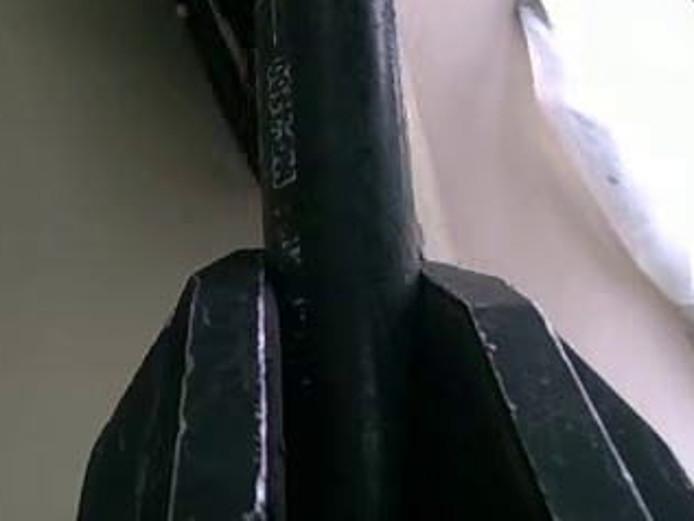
Of the two, point (169, 322) and point (257, 7), the one nearest the camera is point (169, 322).
The distance from the camera to point (539, 248) comes out to 32.5cm.
The depth of point (276, 119) is 9.7cm.
Looking through the camera, point (452, 53) is about 32.1cm away.
